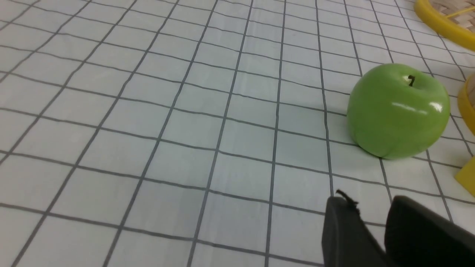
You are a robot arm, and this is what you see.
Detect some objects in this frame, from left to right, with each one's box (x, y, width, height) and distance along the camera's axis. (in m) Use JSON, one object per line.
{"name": "green apple", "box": [347, 64, 103, 95], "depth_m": 0.259}
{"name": "yellow object", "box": [414, 0, 61, 51], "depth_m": 0.507}

